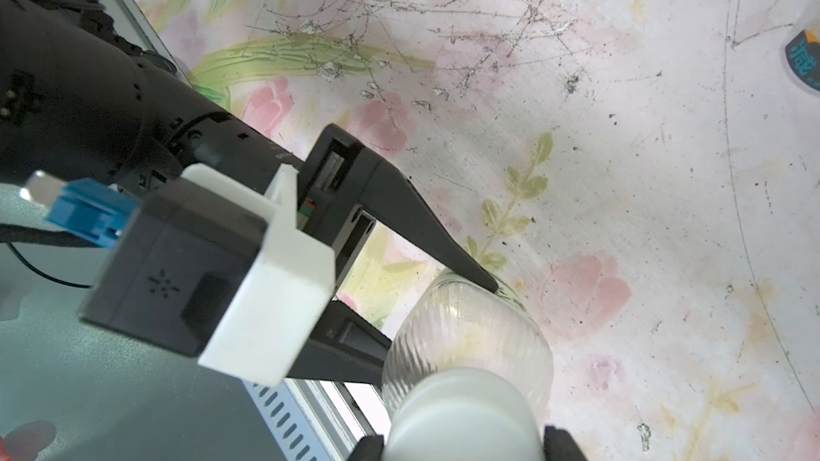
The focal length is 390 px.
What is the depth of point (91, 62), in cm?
13.2
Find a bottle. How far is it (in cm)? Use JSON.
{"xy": [478, 401], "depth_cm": 8.5}
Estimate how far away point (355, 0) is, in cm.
37.3
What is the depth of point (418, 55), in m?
0.350
